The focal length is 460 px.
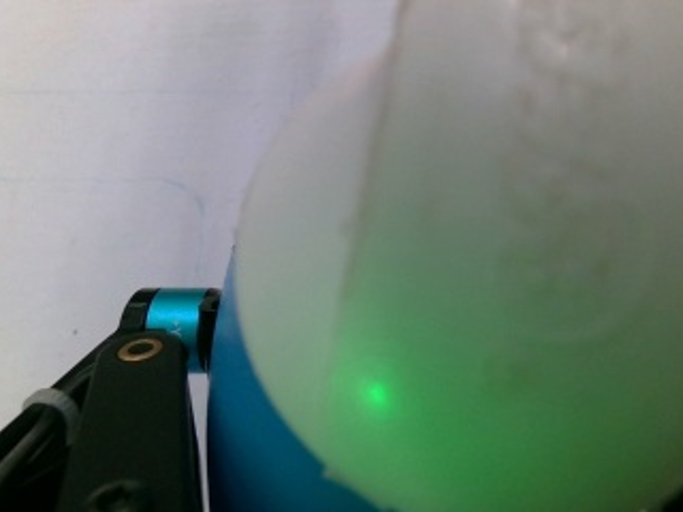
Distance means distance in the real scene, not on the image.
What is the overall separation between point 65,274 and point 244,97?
0.546ft

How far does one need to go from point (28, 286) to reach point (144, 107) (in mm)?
142

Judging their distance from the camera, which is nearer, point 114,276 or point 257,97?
point 114,276

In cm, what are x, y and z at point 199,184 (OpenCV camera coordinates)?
(-9.4, -4.7, 31.0)

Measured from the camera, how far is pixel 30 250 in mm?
297

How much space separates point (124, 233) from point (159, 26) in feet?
0.569

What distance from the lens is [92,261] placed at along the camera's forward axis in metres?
0.293

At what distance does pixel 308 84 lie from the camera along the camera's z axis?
1.102ft

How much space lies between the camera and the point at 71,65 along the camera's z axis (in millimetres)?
348

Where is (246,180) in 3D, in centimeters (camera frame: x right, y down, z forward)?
(-6.3, -5.0, 30.9)

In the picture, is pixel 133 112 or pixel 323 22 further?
pixel 323 22

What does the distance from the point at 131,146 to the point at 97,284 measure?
0.099m

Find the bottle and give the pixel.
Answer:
(257, 449)

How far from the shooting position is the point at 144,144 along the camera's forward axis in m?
0.322

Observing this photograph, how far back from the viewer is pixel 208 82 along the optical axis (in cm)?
33.9

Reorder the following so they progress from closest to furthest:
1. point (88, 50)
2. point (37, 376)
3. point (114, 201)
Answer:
point (37, 376) < point (114, 201) < point (88, 50)

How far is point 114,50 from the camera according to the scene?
0.352m

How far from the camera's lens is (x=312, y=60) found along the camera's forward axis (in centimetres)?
34.3
